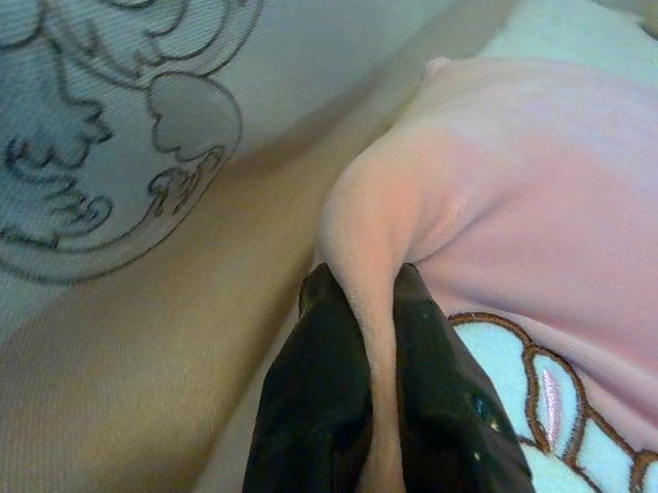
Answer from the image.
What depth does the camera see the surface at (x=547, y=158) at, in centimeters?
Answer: The surface at (x=547, y=158) is at a depth of 11.7 centimeters.
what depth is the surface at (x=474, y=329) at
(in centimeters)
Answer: The range from the camera to the surface at (x=474, y=329) is 9.9 centimeters.
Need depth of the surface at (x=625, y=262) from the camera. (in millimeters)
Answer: In camera coordinates, the surface at (x=625, y=262) has a depth of 105 millimeters.
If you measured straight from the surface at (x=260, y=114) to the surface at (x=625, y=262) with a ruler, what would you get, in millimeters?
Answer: Measured in 3D, the distance from the surface at (x=260, y=114) to the surface at (x=625, y=262) is 122 millimeters.
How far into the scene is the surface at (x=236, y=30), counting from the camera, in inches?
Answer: The range from the camera to the surface at (x=236, y=30) is 4.8 inches.
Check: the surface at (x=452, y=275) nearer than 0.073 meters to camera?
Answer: No
